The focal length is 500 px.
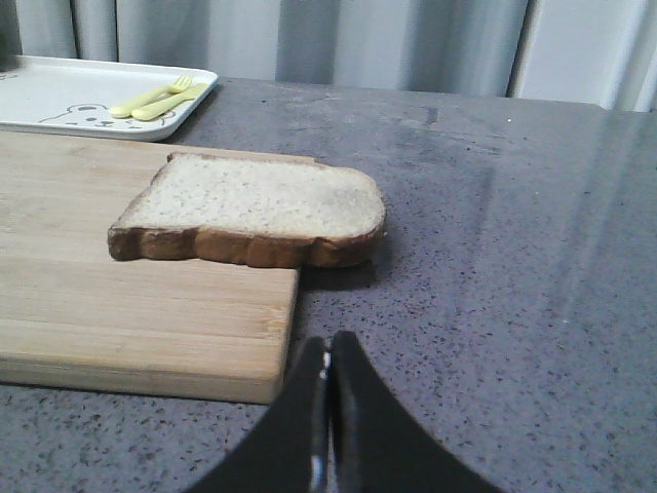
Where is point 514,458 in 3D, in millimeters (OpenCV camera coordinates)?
(68, 80, 183)

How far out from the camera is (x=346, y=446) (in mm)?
72

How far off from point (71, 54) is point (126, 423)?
67.2 centimetres

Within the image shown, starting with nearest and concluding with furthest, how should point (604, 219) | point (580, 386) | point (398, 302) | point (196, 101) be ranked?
point (580, 386), point (398, 302), point (604, 219), point (196, 101)

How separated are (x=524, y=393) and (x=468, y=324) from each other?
0.046 metres

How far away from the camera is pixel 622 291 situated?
0.288 m

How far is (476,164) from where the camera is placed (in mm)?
460

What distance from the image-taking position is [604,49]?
67.0 centimetres

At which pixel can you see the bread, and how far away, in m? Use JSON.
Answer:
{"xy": [258, 211], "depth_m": 0.273}

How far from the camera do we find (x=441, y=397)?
206mm

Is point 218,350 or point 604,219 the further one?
point 604,219

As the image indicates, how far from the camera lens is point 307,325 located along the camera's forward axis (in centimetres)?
24.2

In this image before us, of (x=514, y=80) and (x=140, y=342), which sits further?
(x=514, y=80)

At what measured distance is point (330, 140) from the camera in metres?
0.493

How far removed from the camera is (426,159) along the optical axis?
462 millimetres

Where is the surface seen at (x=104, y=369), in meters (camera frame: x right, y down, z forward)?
(-0.083, 0.050, 0.191)

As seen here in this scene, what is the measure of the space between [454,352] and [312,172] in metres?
0.149

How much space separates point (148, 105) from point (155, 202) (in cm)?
27.6
